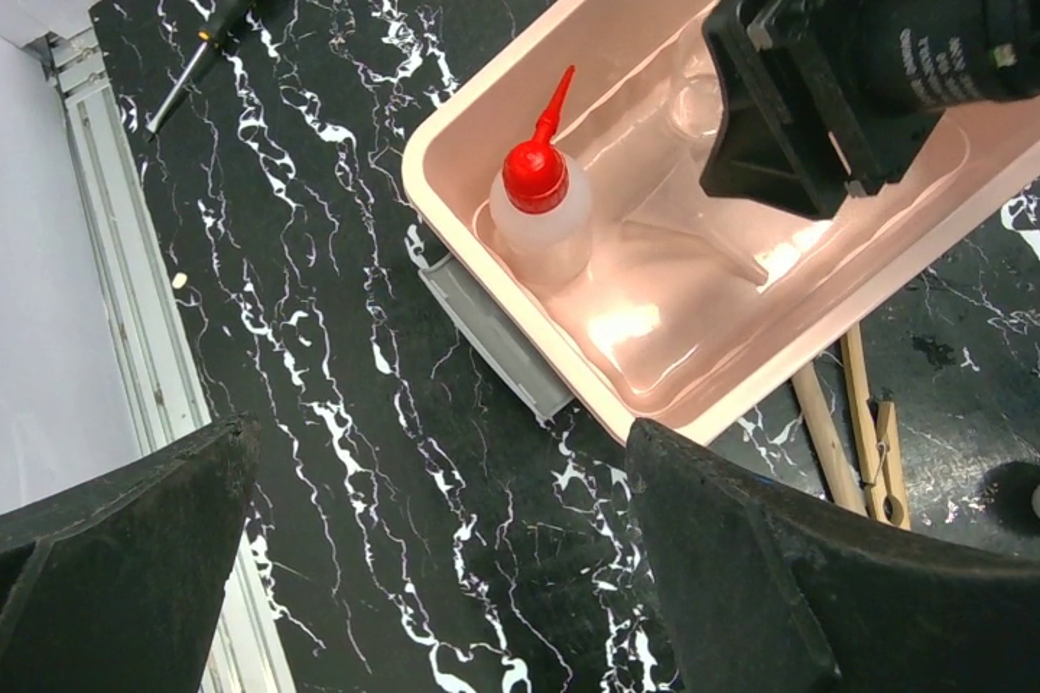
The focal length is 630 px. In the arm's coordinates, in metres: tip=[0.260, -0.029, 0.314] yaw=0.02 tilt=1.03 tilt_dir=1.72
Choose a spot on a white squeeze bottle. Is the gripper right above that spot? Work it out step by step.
White squeeze bottle: pixel (539, 188)
Where the gripper would land: (530, 435)
Offset right in the picture: about 0.016 m
Offset up in the picture: about 0.125 m
Picture right, in the arm's axes = (cos(yaw), sin(yaw)) = (cos(0.02), sin(0.02)) = (1.000, 0.020)
Picture up, in the arm's axes = (-sin(yaw), cos(yaw)) = (-0.020, 1.000)
Move = offset right * picture right + offset up * picture up = 0.016 * (1.000, 0.020) + 0.125 * (-0.020, 1.000) = (0.013, 0.125) m
Goal = tip + move = (0.260, -0.029) + (0.013, 0.125) = (0.273, 0.096) m
Distance to move = sqrt(0.013^2 + 0.125^2) = 0.126 m
Lined up (within 0.02 m)? 0.126 >= 0.02, so no
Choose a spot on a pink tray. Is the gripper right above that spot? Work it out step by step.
Pink tray: pixel (692, 318)
Where the gripper would land: (530, 435)
Offset right in the picture: about 0.112 m
Offset up in the picture: about 0.080 m
Picture right, in the arm's axes = (cos(yaw), sin(yaw)) = (cos(0.02), sin(0.02)) = (1.000, 0.020)
Picture up, in the arm's axes = (-sin(yaw), cos(yaw)) = (-0.020, 1.000)
Move = offset right * picture right + offset up * picture up = 0.112 * (1.000, 0.020) + 0.080 * (-0.020, 1.000) = (0.110, 0.082) m
Goal = tip + move = (0.260, -0.029) + (0.110, 0.082) = (0.370, 0.053) m
Distance to move = sqrt(0.110^2 + 0.082^2) = 0.137 m
Lined up (within 0.02 m)? 0.137 >= 0.02, so no
